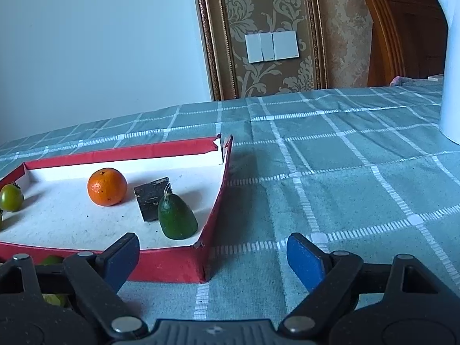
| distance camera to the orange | 11 inches. |
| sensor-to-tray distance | 11 inches. |
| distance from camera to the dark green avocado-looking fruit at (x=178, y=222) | 9 inches. |
